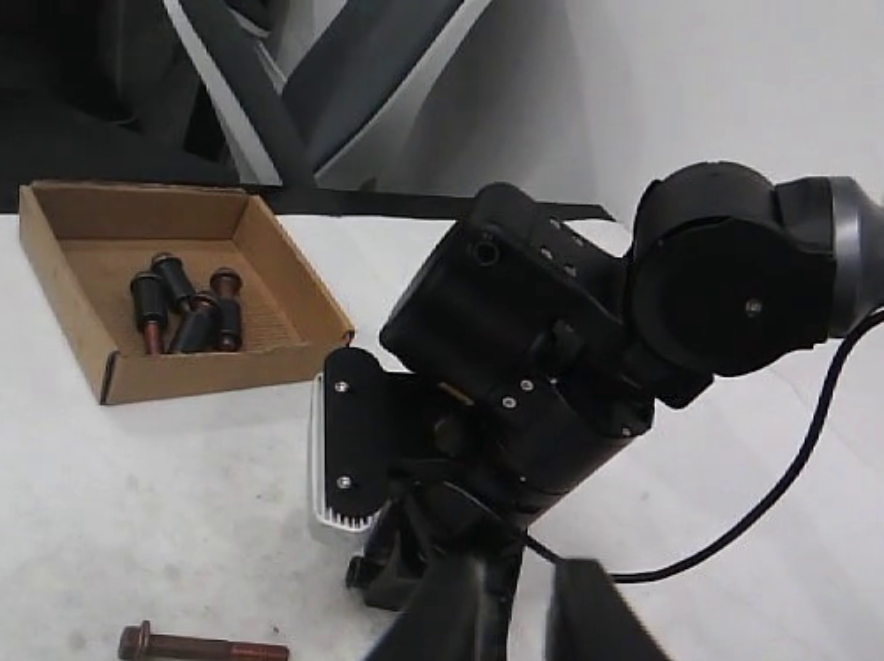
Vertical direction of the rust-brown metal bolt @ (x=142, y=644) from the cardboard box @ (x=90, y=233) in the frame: down
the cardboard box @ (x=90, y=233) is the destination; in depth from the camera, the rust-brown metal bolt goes farther
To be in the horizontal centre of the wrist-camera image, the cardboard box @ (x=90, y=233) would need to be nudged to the right.
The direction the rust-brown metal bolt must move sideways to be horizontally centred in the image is right.
